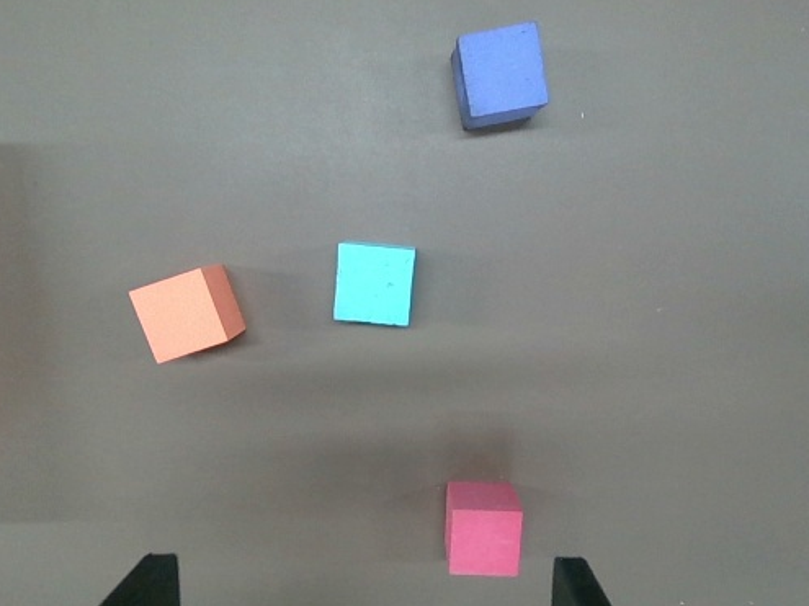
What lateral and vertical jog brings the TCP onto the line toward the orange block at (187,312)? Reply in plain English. Just 15.9cm left and 4.9cm up.
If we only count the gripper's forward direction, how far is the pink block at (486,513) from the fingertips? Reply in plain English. About 34.5cm along the axis.
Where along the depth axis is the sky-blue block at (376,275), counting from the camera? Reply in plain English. Maybe 48.3cm.
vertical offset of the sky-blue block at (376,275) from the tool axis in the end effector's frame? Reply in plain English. A correction of 7.7cm up.
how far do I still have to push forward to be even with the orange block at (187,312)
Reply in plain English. 32.4cm in the pointing direction.
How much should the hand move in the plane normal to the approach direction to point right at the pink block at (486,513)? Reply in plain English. The gripper should go 7.3cm right and 11.7cm down.
